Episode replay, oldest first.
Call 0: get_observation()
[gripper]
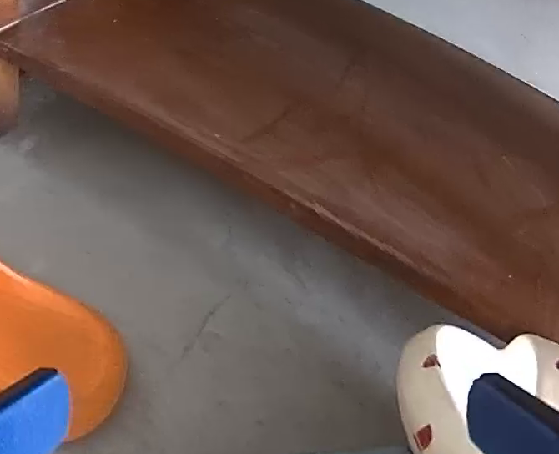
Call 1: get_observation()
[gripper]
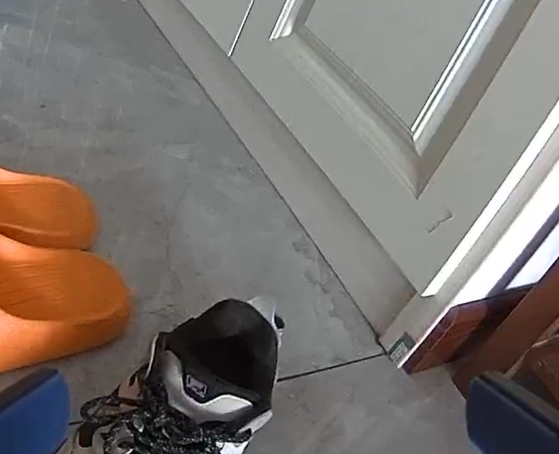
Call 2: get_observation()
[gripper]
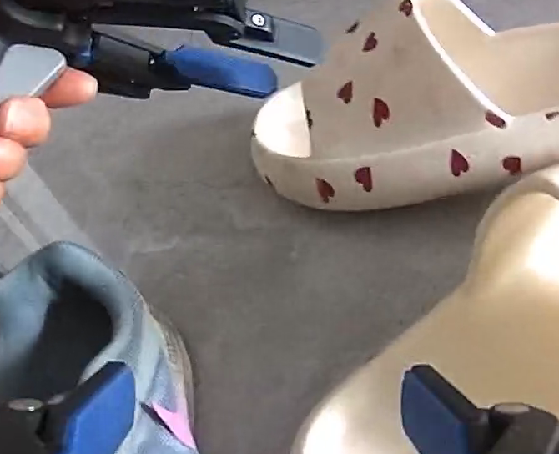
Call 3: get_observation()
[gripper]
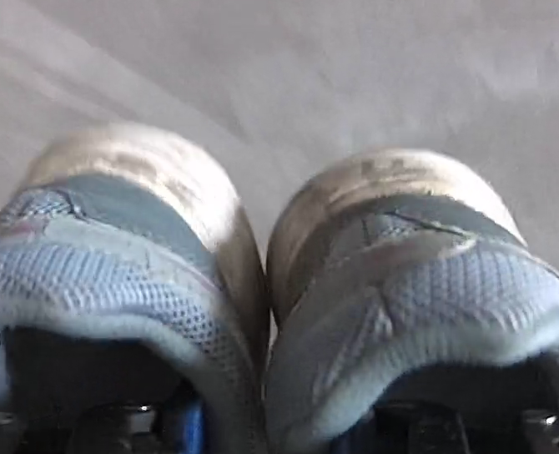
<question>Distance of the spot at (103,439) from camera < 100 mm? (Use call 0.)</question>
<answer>no</answer>
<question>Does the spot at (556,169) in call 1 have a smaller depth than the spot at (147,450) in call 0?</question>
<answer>no</answer>
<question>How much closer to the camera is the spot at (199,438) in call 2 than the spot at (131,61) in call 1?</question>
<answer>534 mm</answer>
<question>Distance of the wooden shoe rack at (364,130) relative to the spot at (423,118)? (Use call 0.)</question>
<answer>57 mm</answer>
